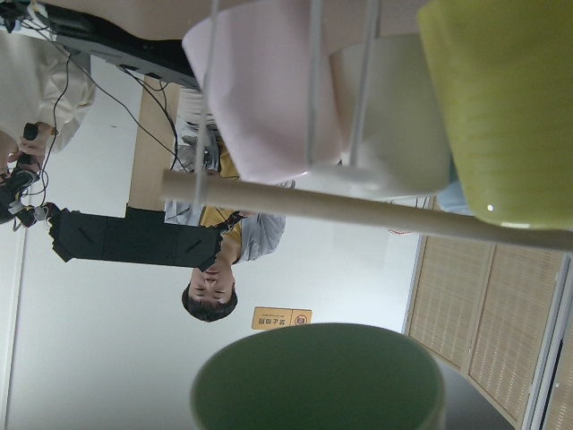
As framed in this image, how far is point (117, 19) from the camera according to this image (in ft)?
1.56

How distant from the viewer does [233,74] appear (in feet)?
0.65

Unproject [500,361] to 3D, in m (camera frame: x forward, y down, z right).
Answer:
(1.350, 0.468, 0.695)

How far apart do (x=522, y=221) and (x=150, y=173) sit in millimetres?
1080

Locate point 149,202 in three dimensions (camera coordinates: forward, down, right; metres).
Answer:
(1.126, -0.042, -0.370)

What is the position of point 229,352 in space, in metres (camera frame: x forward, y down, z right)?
(0.172, 0.056, -0.024)

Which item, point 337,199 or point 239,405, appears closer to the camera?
point 239,405

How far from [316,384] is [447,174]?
128 millimetres

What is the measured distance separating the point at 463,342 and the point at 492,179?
5.317ft

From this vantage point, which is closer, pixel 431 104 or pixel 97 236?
pixel 431 104

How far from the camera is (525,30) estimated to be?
123 millimetres

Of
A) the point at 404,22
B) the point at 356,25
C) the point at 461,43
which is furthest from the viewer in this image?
the point at 356,25

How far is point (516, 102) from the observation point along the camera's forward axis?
13.1 centimetres

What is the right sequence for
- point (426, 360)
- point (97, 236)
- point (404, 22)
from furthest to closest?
point (97, 236) > point (404, 22) > point (426, 360)

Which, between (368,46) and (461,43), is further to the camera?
(368,46)

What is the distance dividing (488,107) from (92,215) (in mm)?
1102

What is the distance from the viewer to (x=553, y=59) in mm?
122

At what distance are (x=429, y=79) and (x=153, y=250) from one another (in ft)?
3.40

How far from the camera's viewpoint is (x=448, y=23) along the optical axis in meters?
0.14

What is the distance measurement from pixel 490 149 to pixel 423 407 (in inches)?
3.84

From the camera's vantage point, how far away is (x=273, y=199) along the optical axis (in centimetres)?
18.1

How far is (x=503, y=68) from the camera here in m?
0.13

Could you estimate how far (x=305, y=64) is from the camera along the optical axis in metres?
0.20
